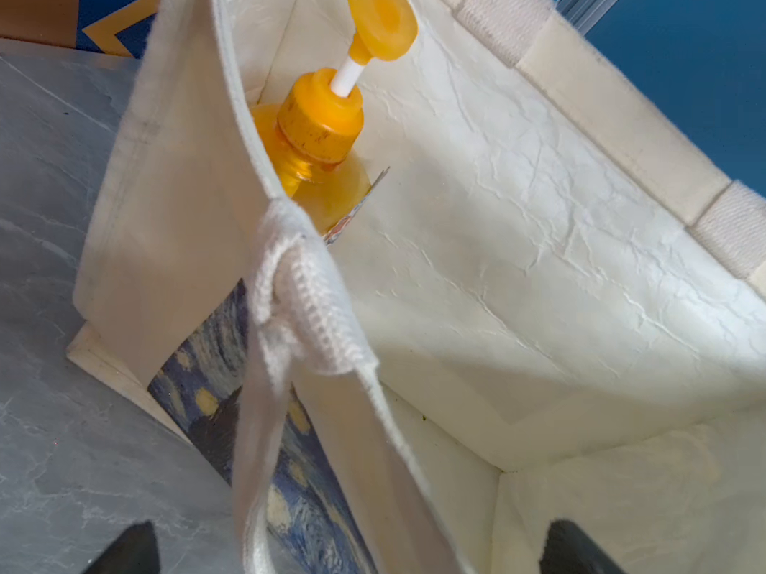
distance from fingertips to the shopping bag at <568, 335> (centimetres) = 26
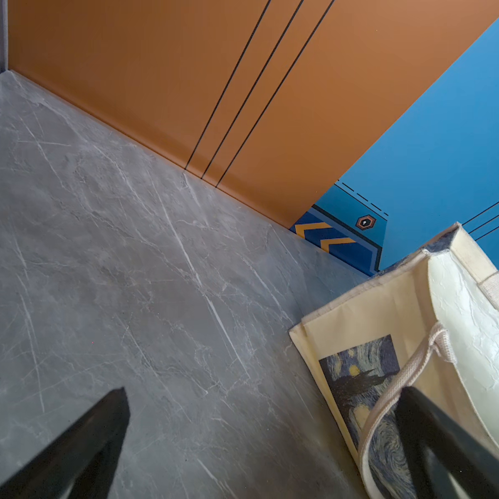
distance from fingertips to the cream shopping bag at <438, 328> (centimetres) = 23
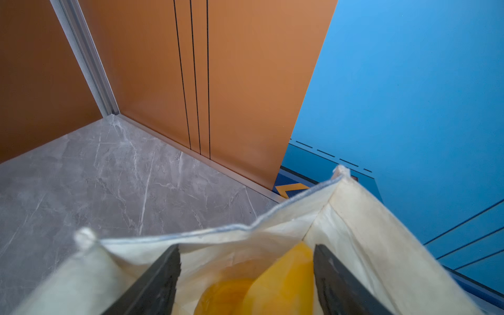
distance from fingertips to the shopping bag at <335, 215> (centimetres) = 7
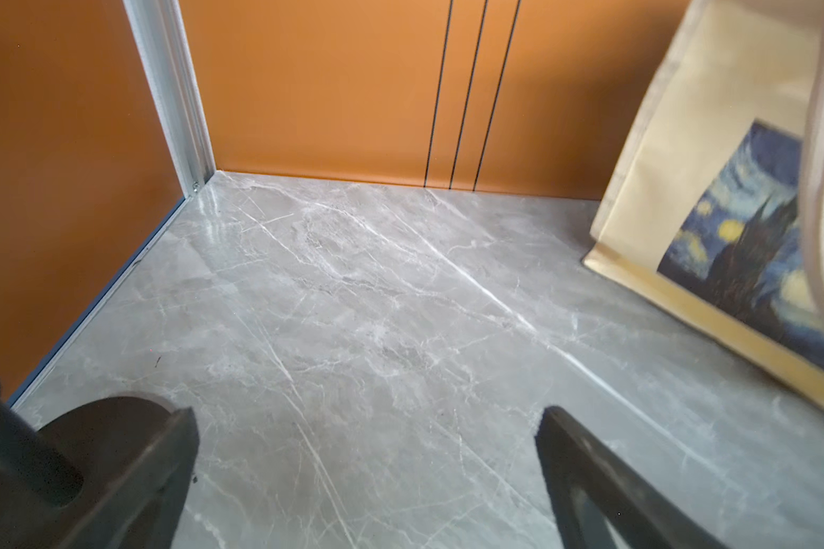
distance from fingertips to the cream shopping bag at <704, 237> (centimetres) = 32
